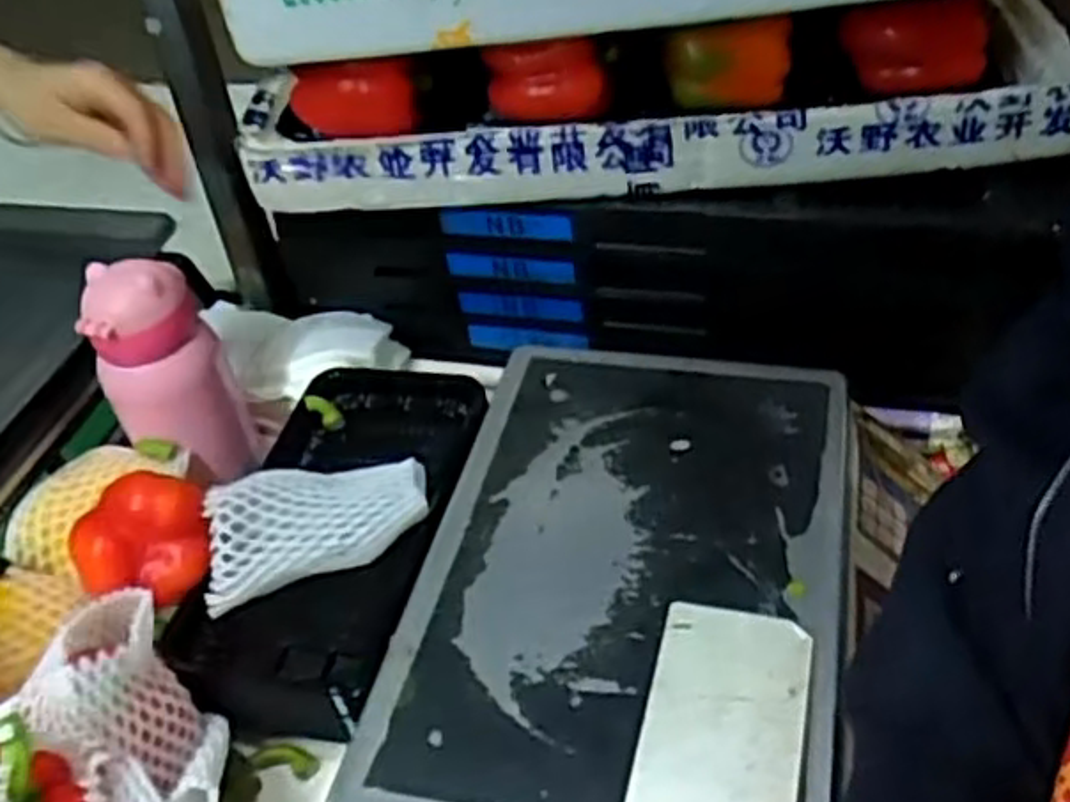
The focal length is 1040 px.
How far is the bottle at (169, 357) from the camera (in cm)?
71.5
